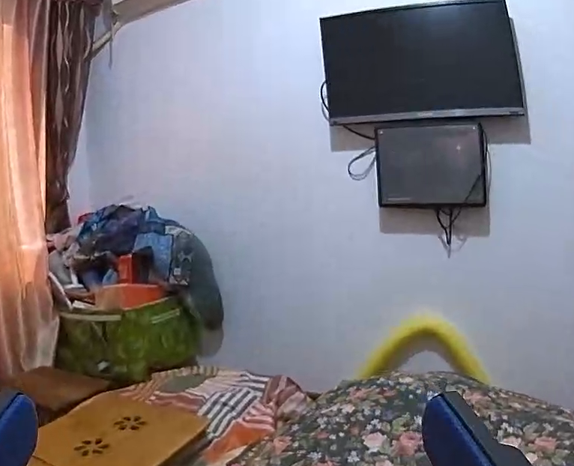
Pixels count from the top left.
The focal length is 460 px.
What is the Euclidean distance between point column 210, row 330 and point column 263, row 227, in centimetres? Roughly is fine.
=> 54 cm
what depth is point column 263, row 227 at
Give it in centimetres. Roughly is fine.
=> 193 cm
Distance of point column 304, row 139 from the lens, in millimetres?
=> 1842 mm
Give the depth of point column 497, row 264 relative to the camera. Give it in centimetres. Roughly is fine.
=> 157 cm
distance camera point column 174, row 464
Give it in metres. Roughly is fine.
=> 0.87 m
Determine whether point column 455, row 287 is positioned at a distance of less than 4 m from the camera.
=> Yep
